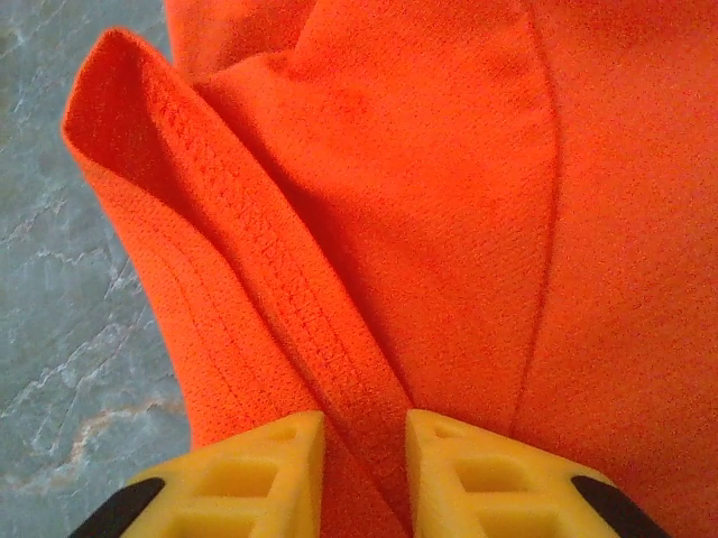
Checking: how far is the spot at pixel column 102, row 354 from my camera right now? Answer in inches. 6.3 inches
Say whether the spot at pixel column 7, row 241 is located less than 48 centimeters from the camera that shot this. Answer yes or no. yes
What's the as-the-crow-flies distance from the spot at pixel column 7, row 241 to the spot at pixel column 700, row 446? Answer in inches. 10.2 inches
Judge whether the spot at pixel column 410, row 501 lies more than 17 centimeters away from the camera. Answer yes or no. no
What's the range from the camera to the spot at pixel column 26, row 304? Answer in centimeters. 18.9 centimeters
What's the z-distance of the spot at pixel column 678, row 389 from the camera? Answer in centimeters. 7.8 centimeters
